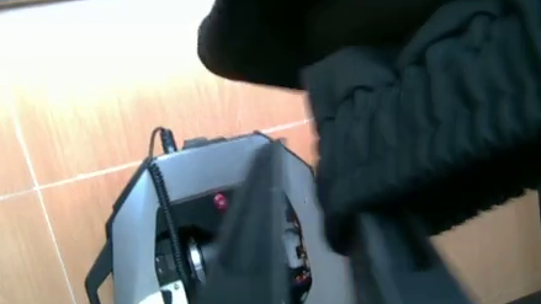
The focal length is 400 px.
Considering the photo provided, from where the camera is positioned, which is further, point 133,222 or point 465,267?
point 465,267

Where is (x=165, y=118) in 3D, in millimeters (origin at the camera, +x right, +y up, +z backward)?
(-276, 87, -1074)

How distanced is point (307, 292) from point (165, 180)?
0.435 m

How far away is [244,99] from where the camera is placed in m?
1.144

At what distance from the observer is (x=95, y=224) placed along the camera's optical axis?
40.42 inches

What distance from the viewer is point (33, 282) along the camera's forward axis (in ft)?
3.235

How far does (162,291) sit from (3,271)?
42.3 centimetres

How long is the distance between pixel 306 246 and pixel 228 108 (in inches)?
17.19

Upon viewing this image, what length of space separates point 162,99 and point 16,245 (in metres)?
0.502

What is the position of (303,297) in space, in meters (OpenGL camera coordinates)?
(0.080, -0.352, -0.956)

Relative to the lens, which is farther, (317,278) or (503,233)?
(503,233)

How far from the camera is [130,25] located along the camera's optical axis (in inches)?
40.81

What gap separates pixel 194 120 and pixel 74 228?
40.9cm

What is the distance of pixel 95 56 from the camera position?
1013 millimetres

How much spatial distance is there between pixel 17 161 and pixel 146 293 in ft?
1.514

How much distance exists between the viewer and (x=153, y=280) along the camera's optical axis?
0.824 meters

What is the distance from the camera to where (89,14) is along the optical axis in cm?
100.4

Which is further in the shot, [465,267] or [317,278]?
[465,267]

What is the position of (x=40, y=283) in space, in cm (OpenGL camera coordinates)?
(-57.1, -32.8, -99.0)

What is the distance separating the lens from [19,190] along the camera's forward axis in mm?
969

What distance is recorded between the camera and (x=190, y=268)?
2.922 ft
